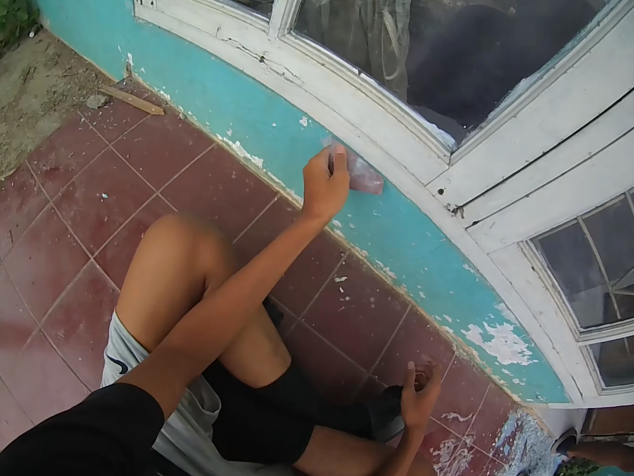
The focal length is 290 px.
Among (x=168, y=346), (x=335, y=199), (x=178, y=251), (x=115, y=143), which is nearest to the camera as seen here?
(x=168, y=346)

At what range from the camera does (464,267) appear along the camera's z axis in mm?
449

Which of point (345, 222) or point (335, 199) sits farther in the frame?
point (345, 222)

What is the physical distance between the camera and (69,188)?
47.2 centimetres

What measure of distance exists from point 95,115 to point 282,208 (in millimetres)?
571

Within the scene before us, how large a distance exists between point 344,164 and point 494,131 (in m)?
0.216

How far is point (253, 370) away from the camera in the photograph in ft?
1.232

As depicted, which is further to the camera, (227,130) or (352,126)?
(227,130)

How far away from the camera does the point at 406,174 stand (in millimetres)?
398

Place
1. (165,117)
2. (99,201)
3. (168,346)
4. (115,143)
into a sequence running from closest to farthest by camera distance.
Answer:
(168,346) → (99,201) → (115,143) → (165,117)

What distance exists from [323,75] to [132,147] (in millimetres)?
491

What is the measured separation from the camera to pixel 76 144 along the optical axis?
0.506 meters

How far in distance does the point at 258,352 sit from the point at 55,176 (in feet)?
2.077

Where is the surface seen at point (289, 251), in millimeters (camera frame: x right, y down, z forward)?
(-35, 17, 375)

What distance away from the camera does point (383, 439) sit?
0.428 meters

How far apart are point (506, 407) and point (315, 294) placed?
0.758 metres

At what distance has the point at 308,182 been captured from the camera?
0.406m

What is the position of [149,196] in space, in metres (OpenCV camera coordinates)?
(-0.351, -0.091, 0.531)

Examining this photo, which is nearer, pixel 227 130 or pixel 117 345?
pixel 117 345

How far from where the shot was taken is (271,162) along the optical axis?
574 mm

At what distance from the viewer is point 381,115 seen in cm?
34.6

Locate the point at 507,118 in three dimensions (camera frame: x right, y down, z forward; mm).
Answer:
(209, -130, 243)

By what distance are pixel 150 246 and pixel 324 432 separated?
1.275ft
